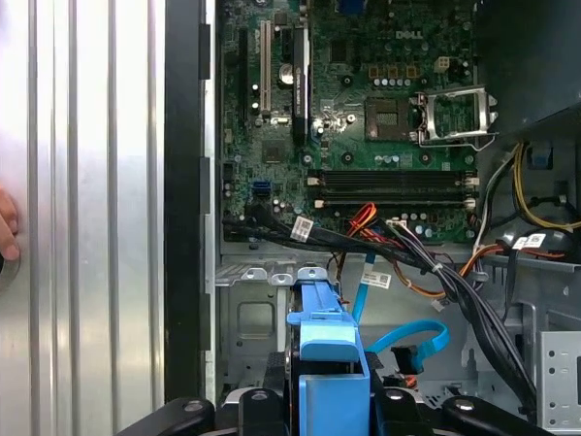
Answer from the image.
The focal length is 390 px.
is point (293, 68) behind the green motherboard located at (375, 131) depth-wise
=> Nope.
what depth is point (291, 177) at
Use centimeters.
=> 37.0 centimeters.
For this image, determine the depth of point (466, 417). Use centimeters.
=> 10.2 centimeters.
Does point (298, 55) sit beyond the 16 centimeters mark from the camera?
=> Yep.
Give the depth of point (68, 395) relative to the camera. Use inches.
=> 15.1 inches.
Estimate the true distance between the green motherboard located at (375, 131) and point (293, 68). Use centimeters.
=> 10.9 centimeters.
